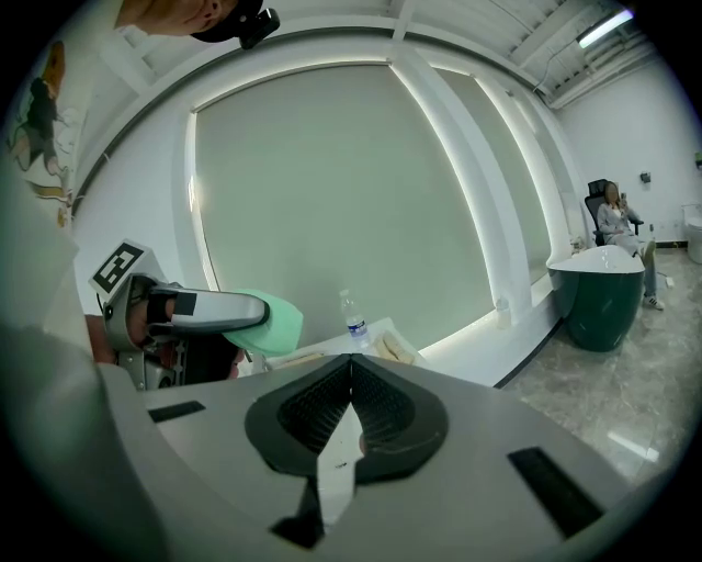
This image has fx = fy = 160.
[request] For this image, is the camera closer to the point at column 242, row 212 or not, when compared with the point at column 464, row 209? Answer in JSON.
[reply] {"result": true}
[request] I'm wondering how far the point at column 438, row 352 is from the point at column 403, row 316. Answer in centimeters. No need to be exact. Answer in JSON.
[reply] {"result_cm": 30}
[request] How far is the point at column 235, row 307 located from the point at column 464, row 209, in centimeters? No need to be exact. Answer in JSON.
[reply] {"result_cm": 114}
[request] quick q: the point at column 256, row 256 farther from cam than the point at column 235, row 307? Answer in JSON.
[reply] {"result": true}
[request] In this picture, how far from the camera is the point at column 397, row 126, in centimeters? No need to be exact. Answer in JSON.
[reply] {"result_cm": 78}
